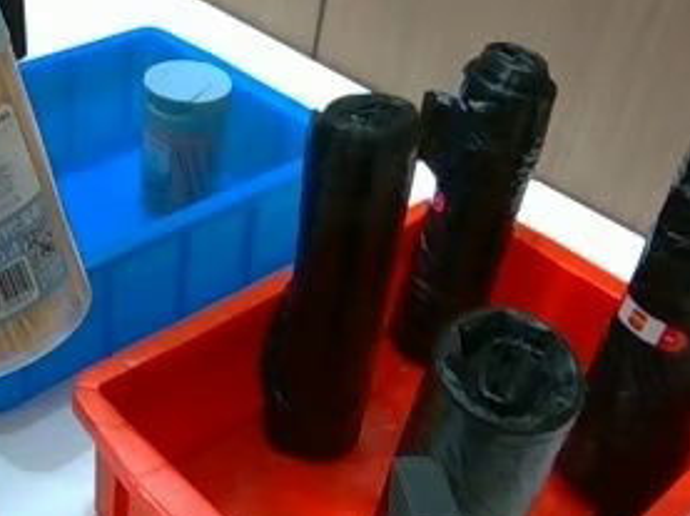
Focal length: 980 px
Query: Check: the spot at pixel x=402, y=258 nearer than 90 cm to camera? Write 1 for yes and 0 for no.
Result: 1
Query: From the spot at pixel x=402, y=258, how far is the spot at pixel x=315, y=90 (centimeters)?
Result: 26.9 cm.
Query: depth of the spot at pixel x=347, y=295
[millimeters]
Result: 390 mm.
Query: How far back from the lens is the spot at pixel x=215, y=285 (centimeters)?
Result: 50.4 cm.
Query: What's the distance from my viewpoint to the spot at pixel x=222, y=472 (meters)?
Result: 0.427 m.
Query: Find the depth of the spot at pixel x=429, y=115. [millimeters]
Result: 437 mm.
